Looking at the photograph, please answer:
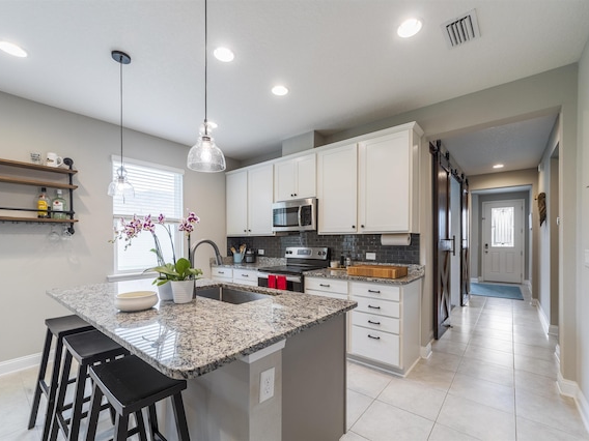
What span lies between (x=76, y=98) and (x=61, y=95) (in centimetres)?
11

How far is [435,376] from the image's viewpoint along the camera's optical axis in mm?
2560

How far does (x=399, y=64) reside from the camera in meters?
2.23

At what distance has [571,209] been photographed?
2.17 metres

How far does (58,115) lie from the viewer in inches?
120

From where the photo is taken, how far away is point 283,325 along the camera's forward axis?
46.0 inches

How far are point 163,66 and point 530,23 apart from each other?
2.69 meters

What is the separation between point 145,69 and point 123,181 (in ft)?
3.27

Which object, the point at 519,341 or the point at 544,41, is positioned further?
the point at 519,341

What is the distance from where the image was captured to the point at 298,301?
1.61m

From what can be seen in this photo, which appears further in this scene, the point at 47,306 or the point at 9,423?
the point at 47,306

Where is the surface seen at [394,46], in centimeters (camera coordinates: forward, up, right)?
(202, 129, 74)

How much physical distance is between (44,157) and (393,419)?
4.06 metres

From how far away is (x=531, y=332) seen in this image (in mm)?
3618

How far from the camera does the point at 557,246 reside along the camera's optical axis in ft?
11.4

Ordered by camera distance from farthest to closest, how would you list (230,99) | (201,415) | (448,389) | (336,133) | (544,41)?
1. (336,133)
2. (230,99)
3. (448,389)
4. (544,41)
5. (201,415)

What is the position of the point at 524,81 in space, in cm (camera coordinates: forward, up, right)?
(240, 123, 204)

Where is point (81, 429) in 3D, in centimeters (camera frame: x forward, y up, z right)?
(190, -142, -145)

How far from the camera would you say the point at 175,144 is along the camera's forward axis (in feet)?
13.5

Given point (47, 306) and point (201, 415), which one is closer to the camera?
point (201, 415)

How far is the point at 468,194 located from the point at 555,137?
301 cm

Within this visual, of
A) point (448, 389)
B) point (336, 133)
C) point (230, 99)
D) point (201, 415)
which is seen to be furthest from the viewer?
point (336, 133)

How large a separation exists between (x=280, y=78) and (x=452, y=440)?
3002 mm
